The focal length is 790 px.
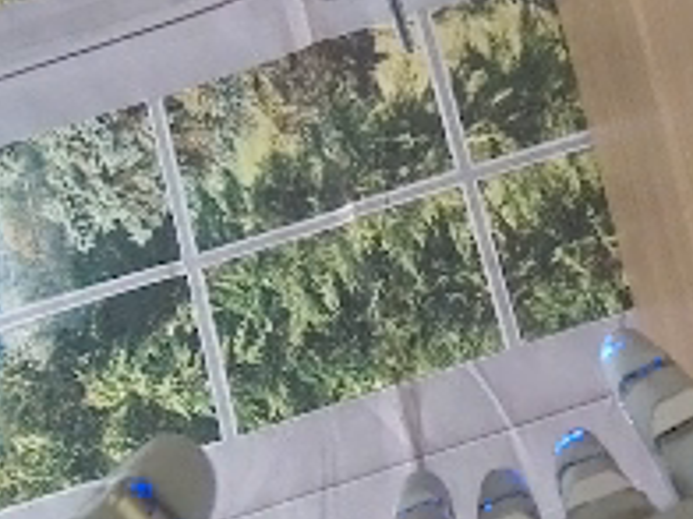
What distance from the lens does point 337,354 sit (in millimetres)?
543

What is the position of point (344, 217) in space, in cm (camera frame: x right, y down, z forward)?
(0.4, -2.5, 56.6)

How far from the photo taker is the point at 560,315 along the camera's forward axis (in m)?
0.523

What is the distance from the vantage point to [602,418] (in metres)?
0.500

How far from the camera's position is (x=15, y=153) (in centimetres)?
61.9

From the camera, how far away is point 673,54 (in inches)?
13.22

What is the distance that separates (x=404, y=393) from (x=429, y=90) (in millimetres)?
199

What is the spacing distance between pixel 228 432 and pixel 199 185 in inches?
6.37

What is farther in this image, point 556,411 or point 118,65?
point 118,65

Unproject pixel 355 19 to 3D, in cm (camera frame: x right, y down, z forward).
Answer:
(1.2, -15.5, 59.4)

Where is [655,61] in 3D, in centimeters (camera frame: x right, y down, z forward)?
(14.6, -8.4, 36.1)

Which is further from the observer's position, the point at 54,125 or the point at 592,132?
the point at 54,125

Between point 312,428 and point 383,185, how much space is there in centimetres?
16.2

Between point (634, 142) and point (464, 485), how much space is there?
0.227m

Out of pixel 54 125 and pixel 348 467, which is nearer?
pixel 348 467

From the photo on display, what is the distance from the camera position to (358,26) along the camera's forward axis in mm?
593

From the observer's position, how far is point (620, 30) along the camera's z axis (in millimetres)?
414

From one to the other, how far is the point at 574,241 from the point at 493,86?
0.117m

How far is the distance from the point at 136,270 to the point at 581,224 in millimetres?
310

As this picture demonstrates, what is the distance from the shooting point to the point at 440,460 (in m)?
0.513

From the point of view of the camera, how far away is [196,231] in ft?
1.909
